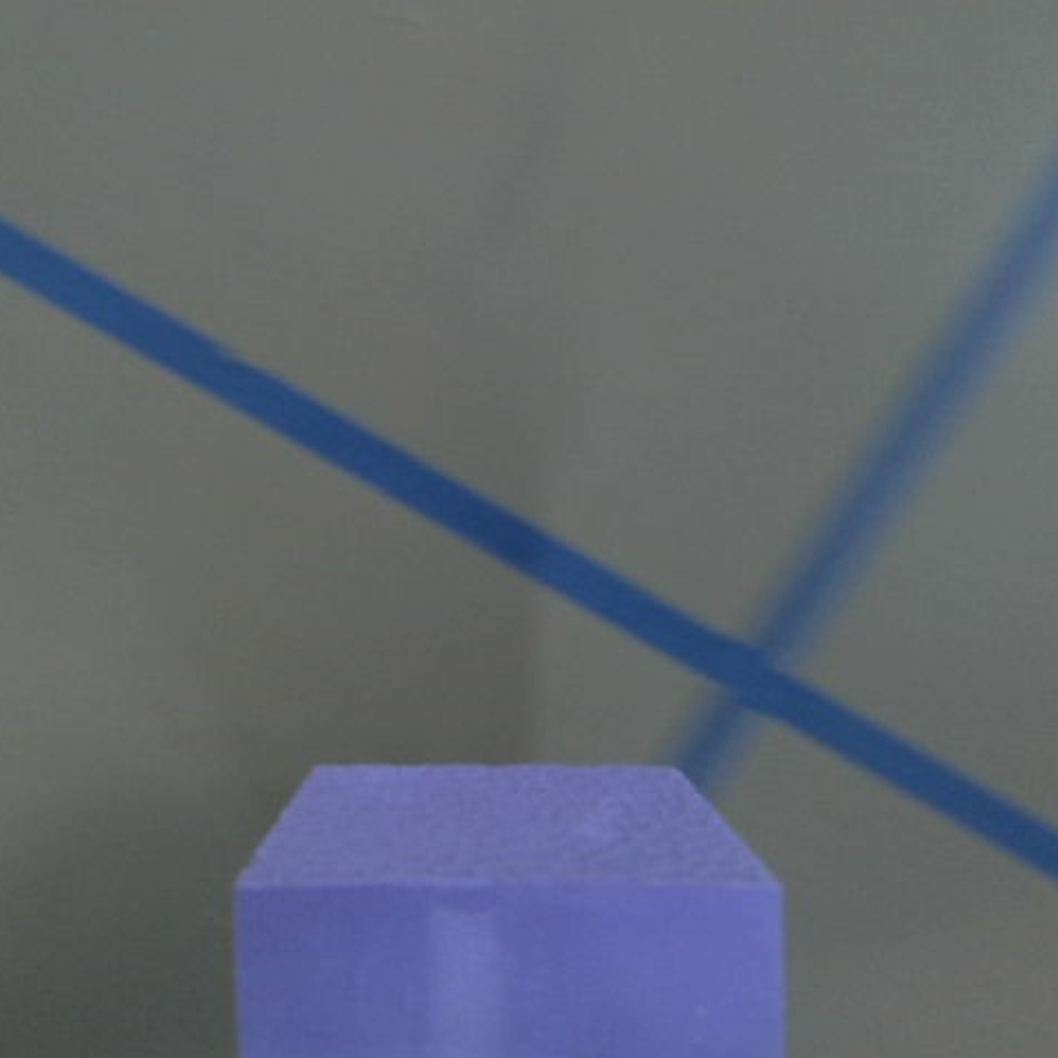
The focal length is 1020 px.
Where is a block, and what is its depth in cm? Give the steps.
Position in the image: (441, 909)
Endpoints: (236, 911), (781, 911)
Apparent size = 781 − 236 = 545 px
Physical size ≈ 6.1 cm
Depth = focal length × physical size / apparent size = 1020 × 6.1 / 545 = 11.4 cm
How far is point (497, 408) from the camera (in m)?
0.222
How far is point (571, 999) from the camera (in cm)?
11.2
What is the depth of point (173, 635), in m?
0.216
